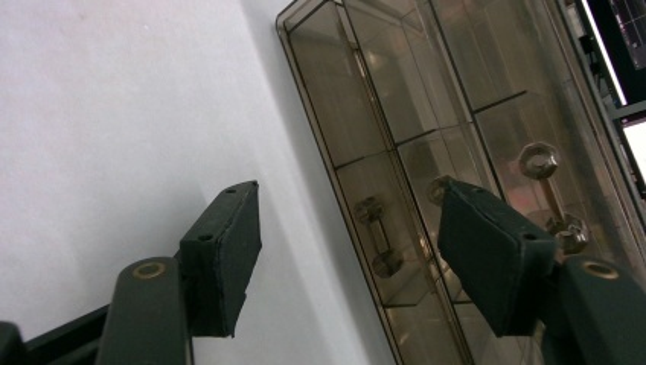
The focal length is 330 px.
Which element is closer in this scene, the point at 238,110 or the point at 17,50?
the point at 17,50

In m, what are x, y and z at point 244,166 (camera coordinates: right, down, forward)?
(-0.030, -0.006, 0.128)

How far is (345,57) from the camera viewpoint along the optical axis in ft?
0.484

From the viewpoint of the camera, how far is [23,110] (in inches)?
3.26

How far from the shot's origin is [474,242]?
8.0 centimetres

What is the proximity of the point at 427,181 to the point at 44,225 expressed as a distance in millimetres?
124

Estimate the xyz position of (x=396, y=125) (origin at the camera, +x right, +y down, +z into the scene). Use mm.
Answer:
(31, -24, 139)

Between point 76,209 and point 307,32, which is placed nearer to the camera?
point 76,209

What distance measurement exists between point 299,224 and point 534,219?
8.8cm

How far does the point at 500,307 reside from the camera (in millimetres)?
71

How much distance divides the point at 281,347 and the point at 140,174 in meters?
0.076

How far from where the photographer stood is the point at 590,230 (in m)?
0.106

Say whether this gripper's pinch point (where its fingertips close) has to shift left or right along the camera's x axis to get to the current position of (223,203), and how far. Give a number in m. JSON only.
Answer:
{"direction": "left", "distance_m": 0.033}

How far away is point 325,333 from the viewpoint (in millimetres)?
135

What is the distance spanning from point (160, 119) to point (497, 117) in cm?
11.5

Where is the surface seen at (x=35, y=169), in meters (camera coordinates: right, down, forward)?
(-0.071, -0.003, 0.081)

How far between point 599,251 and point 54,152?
0.535 ft

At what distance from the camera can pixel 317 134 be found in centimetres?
16.3

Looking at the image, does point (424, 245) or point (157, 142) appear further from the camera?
point (424, 245)

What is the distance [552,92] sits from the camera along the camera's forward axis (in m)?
0.106

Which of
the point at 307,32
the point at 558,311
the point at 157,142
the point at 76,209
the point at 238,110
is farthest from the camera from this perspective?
the point at 307,32

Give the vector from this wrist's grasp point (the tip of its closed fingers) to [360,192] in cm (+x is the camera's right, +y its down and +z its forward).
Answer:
(0.9, -0.2, 4.3)

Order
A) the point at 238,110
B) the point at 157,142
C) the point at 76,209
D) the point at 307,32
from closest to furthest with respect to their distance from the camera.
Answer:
the point at 76,209 → the point at 157,142 → the point at 238,110 → the point at 307,32

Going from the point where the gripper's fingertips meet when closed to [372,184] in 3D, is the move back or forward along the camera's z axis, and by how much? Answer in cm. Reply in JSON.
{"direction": "forward", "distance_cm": 3.9}

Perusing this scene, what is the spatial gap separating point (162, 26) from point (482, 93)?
0.118 m

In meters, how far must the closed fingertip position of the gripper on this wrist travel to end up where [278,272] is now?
0.040

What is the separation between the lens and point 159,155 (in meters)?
0.105
